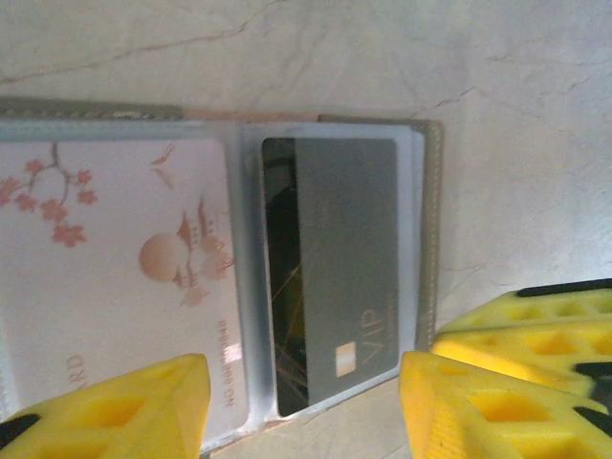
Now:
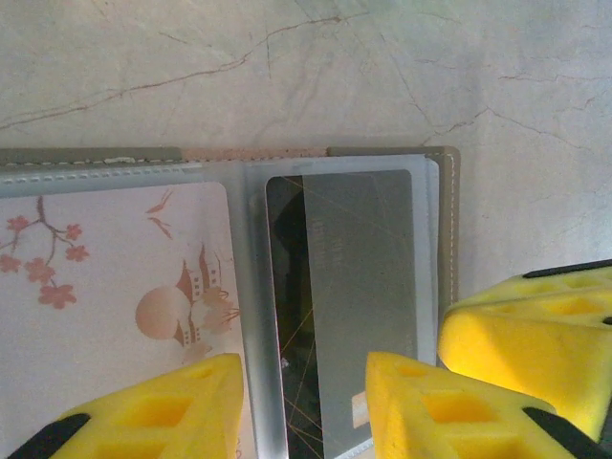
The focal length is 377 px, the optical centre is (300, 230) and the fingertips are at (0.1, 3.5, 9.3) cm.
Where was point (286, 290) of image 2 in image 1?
[277, 244]
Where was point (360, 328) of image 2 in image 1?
[345, 284]
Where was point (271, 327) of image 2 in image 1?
[262, 278]
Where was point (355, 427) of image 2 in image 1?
[338, 377]
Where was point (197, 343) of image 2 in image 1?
[194, 288]
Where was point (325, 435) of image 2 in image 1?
[310, 382]
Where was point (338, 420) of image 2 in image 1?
[322, 369]
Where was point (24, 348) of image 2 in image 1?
[38, 281]
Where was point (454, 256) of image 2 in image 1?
[436, 226]
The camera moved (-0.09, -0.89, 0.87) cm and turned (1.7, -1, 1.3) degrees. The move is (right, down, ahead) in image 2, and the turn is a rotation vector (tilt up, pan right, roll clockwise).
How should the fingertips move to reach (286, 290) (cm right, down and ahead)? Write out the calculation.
In image 1: (277, 244)
Lens distortion: small
Without the rotation = (277, 244) rotated by (-1.7, 1, -1.3) degrees = (284, 256)
Disparity in y = 256 - 290 = -34 px
Pixels from centre = 256 - 230 = 26 px
Depth = (focal length * move down - pixels from centre * move ahead) / disparity = (377 * (-0.89) - 26 * 0.87) / (-34) = (-335.53 - 22.62) / (-34) = -358.15 / (-34) = 10.5 cm
Right of the camera = (x - centre x) * depth / focal length = (286 - 300) * 10.5 / 377 = -0.4 cm
Down from the camera = (y - centre y) * depth / focal length = (290 - 230) * 10.5 / 377 = 1.7 cm
From the fingertips = (right, down, depth) - fingertips = (-0.4, 1.7, 10.5) - (0.1, 3.5, 9.3) = (-0.5, -1.8, 1.2) cm
Between the fingers? no
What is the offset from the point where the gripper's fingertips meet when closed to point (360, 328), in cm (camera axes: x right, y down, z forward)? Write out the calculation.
In image 1: (345, 284)
Lens distortion: small
Without the rotation = (345, 284) rotated by (-1.7, 1, -1.3) degrees = (353, 294)
Disparity in y = 294 - 328 = -34 px
Pixels from centre = 294 - 230 = 64 px
Depth = (focal length * move down - pixels from centre * move ahead) / disparity = (377 * (-0.89) - 64 * 0.87) / (-34) = (-335.53 - 55.68) / (-34) = -391.21 / (-34) = 11.5 cm
Right of the camera = (x - centre x) * depth / focal length = (360 - 300) * 11.5 / 377 = 1.8 cm
Down from the camera = (y - centre y) * depth / focal length = (328 - 230) * 11.5 / 377 = 3.0 cm
From the fingertips = (right, down, depth) - fingertips = (1.8, 3.0, 11.5) - (0.1, 3.5, 9.3) = (1.7, -0.5, 2.2) cm
Between the fingers? no
